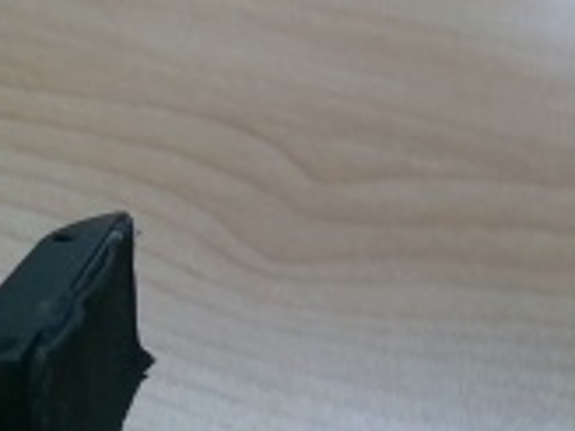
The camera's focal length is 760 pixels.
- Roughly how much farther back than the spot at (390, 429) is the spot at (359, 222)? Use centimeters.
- approx. 3.0 cm
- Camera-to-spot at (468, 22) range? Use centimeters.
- approx. 22.0 cm
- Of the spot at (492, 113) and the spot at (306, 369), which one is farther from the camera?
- the spot at (492, 113)
